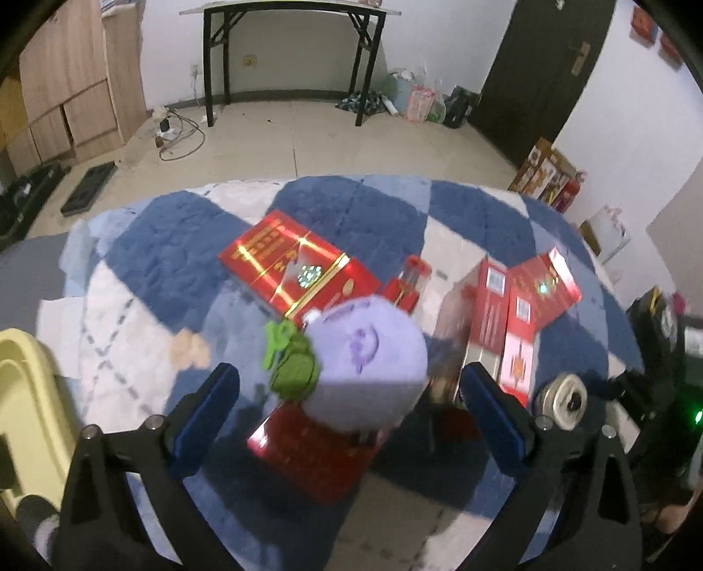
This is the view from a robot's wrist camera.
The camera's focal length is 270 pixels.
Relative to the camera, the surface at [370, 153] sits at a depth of 1191 mm.
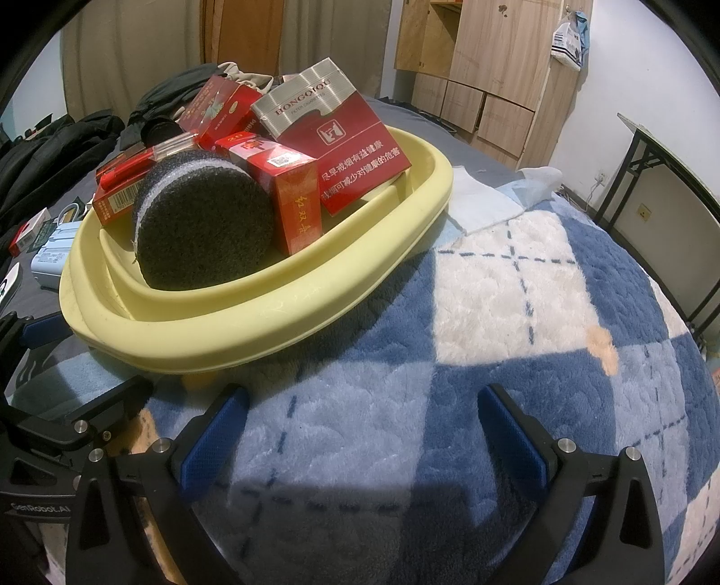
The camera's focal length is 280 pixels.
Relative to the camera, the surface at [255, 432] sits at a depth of 106 mm.
